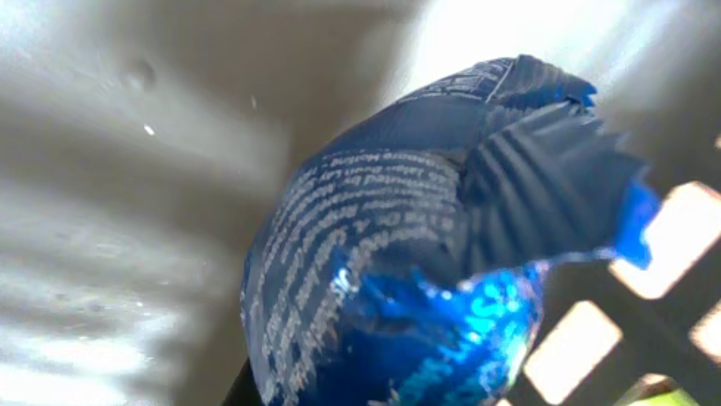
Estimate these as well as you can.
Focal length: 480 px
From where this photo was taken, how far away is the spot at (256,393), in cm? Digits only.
6.6
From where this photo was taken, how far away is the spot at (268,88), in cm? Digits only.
9.9
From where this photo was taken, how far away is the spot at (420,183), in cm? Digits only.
6.3
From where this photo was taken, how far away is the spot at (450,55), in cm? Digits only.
10.6
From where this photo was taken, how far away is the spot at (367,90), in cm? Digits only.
10.5
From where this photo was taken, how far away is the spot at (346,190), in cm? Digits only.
6.6
